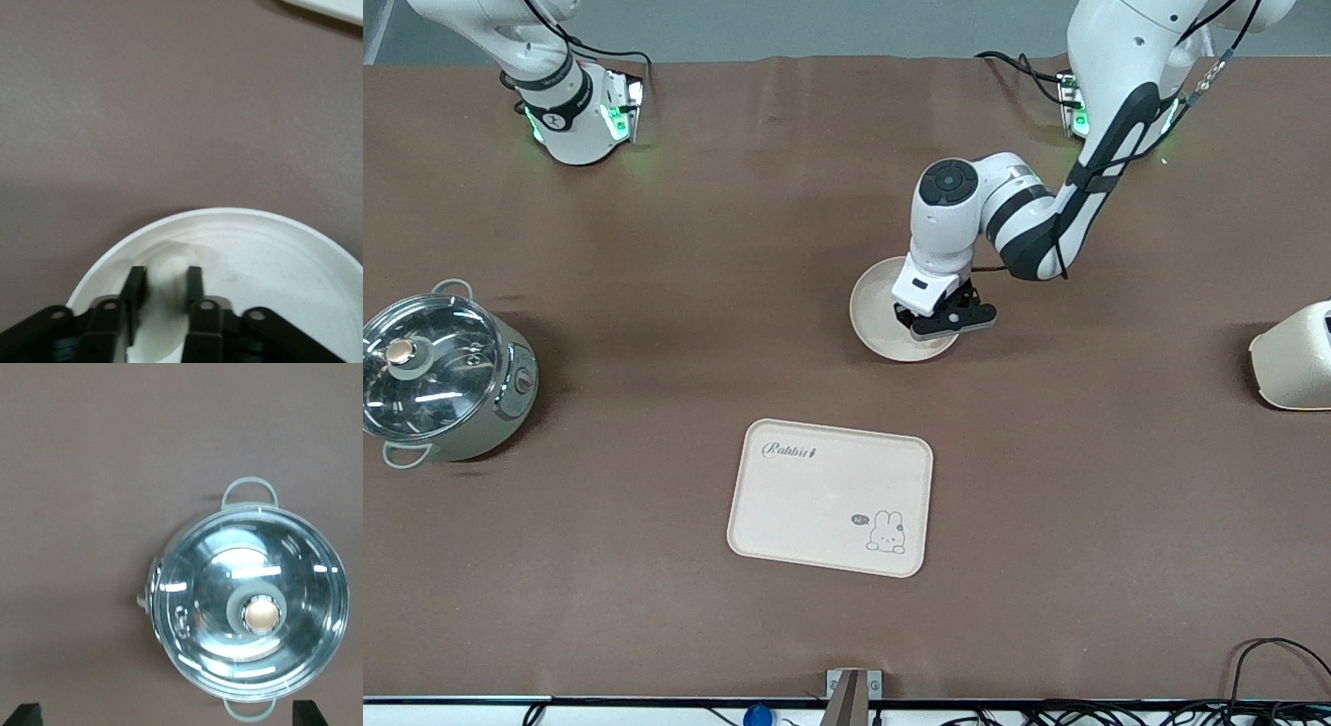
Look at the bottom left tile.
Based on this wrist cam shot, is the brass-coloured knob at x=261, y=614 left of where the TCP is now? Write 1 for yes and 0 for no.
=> 0
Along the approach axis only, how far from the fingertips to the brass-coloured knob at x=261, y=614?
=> 295 millimeters from the fingertips.
